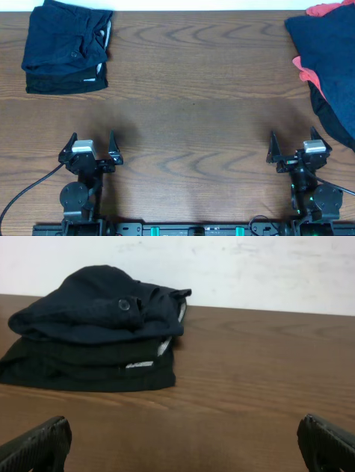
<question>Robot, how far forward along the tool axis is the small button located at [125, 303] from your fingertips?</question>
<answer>Roughly 28.3 cm</answer>
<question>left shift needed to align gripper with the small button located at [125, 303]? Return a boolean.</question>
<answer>True</answer>
